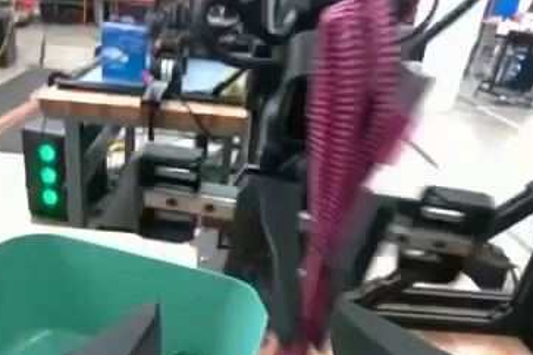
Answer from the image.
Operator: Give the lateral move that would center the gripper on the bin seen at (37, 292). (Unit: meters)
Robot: left by 0.195 m
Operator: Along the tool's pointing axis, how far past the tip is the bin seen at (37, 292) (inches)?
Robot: 13.5 in
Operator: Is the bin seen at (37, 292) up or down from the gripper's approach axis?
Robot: down
